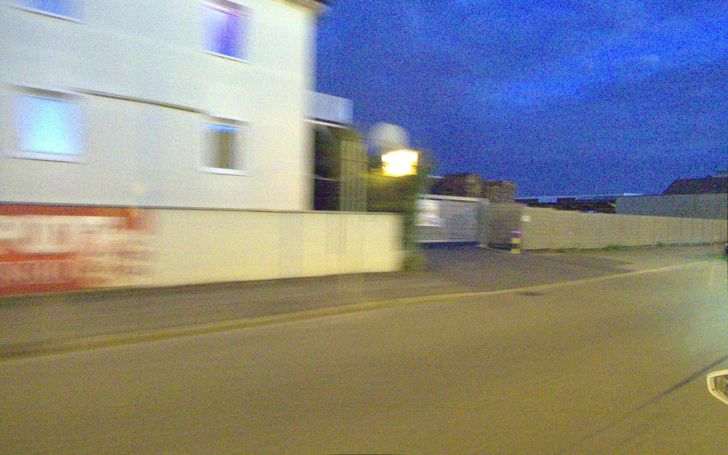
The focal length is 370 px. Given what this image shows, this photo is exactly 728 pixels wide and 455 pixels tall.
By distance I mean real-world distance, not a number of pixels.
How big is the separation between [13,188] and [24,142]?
1007mm

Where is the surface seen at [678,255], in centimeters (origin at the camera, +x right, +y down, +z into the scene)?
(1576, 124, 1886)

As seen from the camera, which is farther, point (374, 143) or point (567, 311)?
point (374, 143)

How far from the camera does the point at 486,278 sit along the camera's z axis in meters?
10.7

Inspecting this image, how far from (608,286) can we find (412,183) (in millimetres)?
5993

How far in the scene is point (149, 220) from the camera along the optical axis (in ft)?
23.1

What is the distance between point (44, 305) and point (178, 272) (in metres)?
2.03

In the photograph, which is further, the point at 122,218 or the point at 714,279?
the point at 714,279

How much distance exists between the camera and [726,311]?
7.14 metres

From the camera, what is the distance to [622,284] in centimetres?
1041

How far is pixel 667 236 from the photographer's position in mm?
27112

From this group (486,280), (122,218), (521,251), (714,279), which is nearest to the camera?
(122,218)

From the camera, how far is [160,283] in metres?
7.20

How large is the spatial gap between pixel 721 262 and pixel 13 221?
78.6ft

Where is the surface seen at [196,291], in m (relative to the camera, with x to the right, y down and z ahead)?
(-3.37, 1.16, 7.37)

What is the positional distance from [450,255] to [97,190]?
11.7 m

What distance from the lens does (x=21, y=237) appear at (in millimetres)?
6003

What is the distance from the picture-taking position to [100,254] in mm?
6585

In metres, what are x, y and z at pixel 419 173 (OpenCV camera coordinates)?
(1.49, -1.53, 10.46)

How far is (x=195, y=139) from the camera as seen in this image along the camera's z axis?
9536 millimetres

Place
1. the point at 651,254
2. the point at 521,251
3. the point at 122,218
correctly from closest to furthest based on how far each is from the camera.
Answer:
the point at 122,218
the point at 521,251
the point at 651,254

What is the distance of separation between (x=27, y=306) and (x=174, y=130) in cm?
491

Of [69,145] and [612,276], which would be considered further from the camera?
[612,276]
